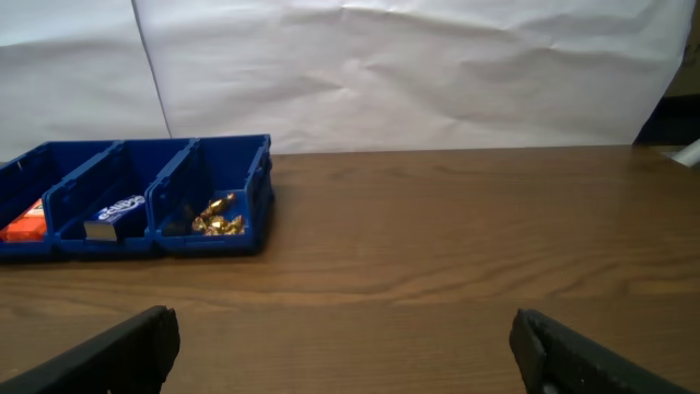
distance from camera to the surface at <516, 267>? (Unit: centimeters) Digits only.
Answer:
36.2
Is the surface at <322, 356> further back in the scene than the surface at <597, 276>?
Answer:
no
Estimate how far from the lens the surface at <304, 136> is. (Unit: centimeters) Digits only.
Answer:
55.2
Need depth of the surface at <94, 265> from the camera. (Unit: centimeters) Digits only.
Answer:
37.2
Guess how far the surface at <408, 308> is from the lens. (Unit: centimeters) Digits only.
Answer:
31.9
